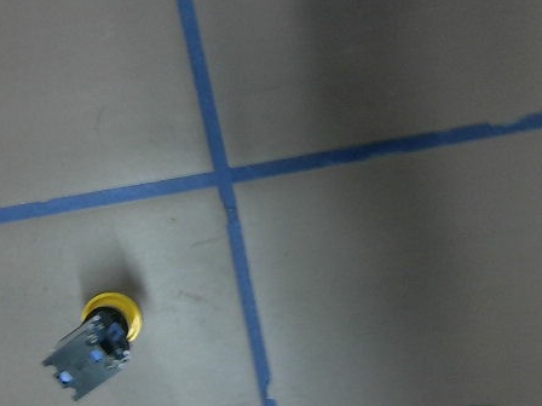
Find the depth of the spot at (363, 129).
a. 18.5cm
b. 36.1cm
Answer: b
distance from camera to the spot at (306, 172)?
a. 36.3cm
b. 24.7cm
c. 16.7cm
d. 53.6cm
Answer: a
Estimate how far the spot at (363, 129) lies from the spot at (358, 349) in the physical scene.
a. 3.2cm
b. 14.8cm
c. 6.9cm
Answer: b
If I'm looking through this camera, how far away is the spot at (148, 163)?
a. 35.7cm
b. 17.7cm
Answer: a
